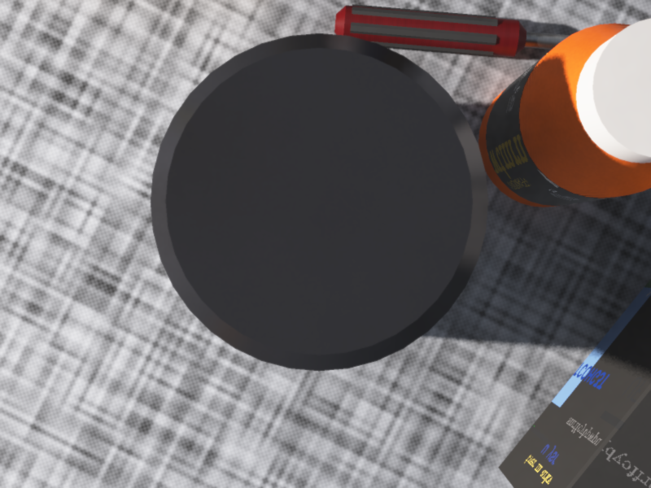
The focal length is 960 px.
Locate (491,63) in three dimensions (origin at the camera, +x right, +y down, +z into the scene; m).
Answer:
(0.055, -0.059, 0.316)

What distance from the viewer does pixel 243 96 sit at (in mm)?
206

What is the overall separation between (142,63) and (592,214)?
15.6cm

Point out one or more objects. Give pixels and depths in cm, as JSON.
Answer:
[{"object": "screwdriver", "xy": [440, 31], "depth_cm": 30.4}]

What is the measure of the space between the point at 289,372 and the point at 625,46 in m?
0.159

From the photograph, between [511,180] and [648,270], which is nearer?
[511,180]

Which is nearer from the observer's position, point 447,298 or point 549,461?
point 447,298

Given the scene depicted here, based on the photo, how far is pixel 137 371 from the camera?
0.316 metres

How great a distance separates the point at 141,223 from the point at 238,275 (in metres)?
0.118

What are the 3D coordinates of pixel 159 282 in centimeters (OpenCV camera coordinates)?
(-5.5, 1.3, 31.6)

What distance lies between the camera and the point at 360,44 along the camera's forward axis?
20.9 centimetres

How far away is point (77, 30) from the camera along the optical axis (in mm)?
316

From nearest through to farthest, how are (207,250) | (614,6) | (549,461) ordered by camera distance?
(207,250)
(549,461)
(614,6)

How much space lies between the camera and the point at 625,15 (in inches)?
12.44

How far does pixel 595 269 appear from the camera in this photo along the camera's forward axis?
31.6 cm

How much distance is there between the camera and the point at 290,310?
0.206 metres

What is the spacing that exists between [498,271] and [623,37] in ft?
0.407

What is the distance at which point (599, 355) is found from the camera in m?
0.306
